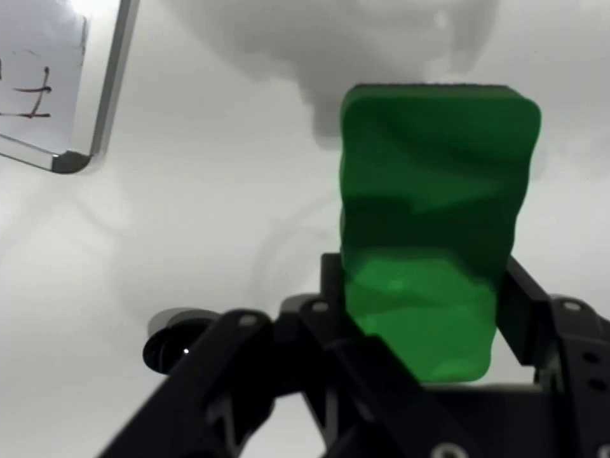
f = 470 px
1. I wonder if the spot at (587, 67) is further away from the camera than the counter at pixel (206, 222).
No
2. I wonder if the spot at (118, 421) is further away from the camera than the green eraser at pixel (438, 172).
Yes
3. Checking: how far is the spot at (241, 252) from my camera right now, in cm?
33.4 cm, roughly.
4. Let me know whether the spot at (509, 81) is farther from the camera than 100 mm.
Yes
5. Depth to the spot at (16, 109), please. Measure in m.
Approximately 0.281 m.
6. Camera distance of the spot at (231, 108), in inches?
It's about 11.0 in away.
